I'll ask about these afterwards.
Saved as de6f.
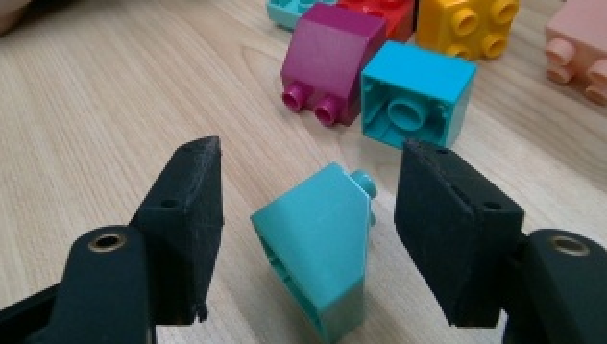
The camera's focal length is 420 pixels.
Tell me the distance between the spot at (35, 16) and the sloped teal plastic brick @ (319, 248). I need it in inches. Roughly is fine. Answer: That's roughly 10in.
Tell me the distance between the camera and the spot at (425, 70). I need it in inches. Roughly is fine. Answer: It's roughly 5in from the lens.
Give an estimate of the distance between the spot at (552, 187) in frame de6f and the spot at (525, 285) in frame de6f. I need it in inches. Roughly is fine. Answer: It comes to 3in.
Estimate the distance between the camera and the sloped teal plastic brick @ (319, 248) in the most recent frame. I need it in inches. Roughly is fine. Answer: I'd estimate 4in.
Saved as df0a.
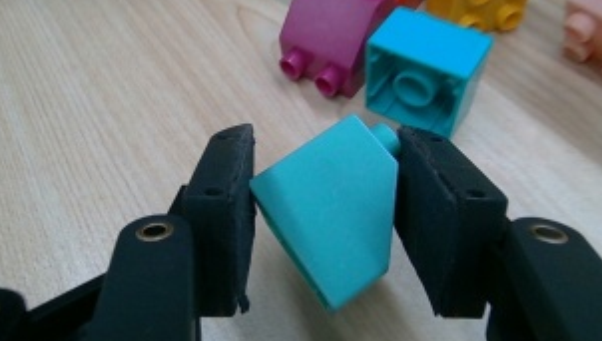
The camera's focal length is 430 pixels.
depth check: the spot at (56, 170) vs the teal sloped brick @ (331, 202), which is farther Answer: The more distant is the spot at (56, 170).
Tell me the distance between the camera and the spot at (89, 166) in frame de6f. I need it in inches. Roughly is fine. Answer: Around 7in.
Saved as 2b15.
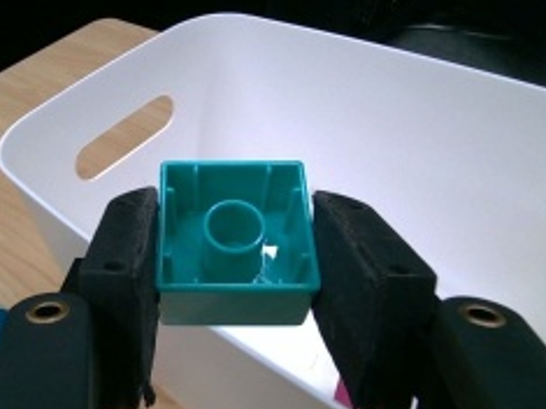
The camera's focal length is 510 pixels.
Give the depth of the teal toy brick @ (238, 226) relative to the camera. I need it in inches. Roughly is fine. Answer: That's 4in.
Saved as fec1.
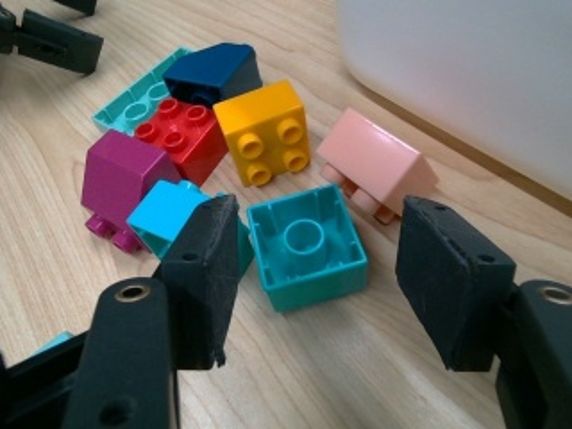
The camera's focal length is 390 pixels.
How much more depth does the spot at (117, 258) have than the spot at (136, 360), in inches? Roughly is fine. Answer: My estimate is 4in.
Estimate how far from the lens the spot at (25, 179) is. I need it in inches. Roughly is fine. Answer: Roughly 8in from the viewpoint.
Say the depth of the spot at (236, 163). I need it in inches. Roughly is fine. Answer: Somewhere near 6in.
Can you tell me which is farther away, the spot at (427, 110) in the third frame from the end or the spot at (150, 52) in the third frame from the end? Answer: The spot at (150, 52) in the third frame from the end is further away.
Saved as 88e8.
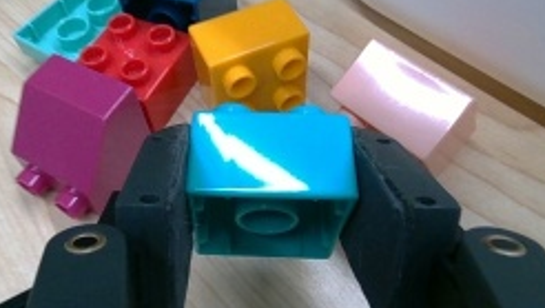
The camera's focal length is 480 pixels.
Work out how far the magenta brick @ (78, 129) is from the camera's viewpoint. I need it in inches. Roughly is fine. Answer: About 5in.
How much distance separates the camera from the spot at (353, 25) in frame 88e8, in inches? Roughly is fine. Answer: Looks like 7in.
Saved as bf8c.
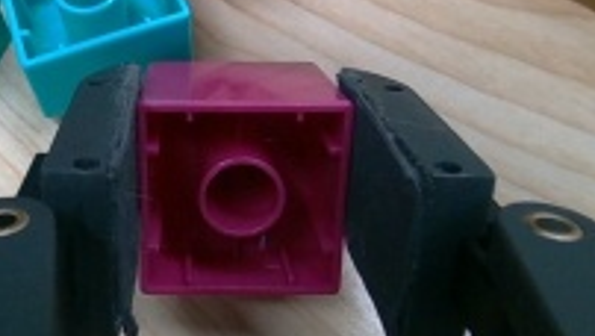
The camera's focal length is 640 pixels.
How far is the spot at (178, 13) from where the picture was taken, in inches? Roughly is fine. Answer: The spot at (178, 13) sits about 4in away.
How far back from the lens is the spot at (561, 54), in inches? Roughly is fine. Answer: 6in from the camera.
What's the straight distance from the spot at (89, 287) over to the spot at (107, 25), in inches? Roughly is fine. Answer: Roughly 2in in a straight line.
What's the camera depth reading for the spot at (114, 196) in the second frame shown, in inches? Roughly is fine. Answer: Approximately 6in.
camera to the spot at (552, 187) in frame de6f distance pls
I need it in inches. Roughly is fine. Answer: Roughly 6in from the viewpoint.
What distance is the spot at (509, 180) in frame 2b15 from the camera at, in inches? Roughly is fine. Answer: It's roughly 11in from the lens.
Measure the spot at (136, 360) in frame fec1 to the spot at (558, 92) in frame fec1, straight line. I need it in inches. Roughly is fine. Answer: Around 5in.
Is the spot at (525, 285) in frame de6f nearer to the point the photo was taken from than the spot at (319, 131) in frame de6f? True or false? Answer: true
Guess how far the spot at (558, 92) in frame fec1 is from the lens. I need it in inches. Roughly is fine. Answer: It's 4in away.
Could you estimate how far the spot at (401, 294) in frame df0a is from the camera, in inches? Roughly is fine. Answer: About 5in from the camera.
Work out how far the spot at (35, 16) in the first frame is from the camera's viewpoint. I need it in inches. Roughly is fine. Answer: Estimated at 10in.
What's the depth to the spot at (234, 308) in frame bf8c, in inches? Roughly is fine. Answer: It's about 4in away.
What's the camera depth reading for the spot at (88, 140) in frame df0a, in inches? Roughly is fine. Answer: Roughly 6in from the viewpoint.
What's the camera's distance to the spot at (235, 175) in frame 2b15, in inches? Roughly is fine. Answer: 4in or so.
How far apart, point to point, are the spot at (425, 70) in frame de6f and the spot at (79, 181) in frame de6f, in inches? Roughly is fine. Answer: That's roughly 6in.
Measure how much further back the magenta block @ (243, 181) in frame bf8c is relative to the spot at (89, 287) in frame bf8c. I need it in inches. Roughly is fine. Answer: 1in behind.
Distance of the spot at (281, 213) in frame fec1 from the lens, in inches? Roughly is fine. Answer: It's roughly 5in from the lens.
